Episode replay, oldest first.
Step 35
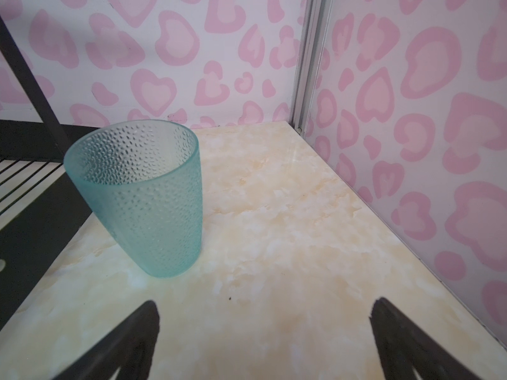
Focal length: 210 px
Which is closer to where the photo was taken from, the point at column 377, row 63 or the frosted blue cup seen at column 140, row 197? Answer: That's the frosted blue cup seen at column 140, row 197.
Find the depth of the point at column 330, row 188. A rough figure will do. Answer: Approximately 31 cm.
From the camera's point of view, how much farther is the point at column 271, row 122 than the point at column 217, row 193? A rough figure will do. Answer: I'd say 17 cm.
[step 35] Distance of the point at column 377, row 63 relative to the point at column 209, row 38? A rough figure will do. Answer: roughly 28 cm
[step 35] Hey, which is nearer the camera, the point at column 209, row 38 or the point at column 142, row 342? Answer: The point at column 142, row 342, it seems.
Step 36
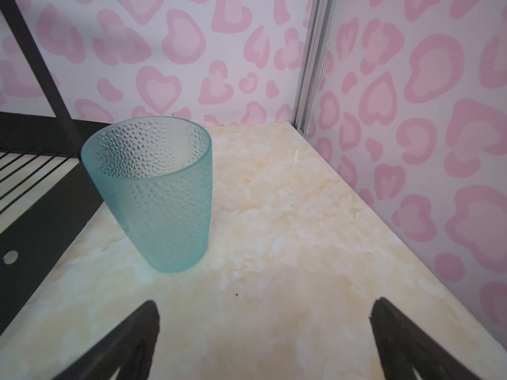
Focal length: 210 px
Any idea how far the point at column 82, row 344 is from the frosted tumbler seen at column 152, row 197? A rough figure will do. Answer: Roughly 12 cm in a straight line.
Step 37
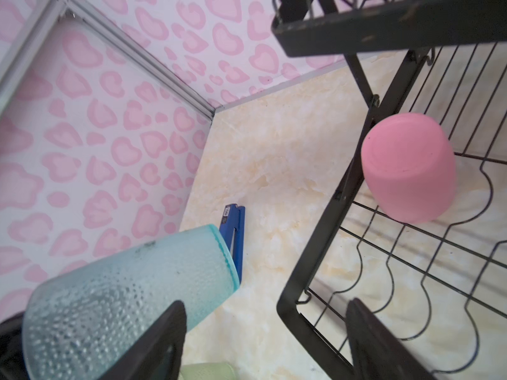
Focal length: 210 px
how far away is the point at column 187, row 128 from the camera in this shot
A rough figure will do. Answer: I'd say 70 cm.
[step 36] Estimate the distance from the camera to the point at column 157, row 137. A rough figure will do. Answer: It's roughly 18 cm from the lens.
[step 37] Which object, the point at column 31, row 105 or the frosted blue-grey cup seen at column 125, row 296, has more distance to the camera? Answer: I'd go with the point at column 31, row 105.
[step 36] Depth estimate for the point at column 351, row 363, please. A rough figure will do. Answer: Roughly 16 cm.
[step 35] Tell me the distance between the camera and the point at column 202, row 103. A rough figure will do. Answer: Close to 43 cm.
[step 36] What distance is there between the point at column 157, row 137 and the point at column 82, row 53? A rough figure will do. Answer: roughly 28 cm
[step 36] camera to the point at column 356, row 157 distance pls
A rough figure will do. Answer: 38 cm.
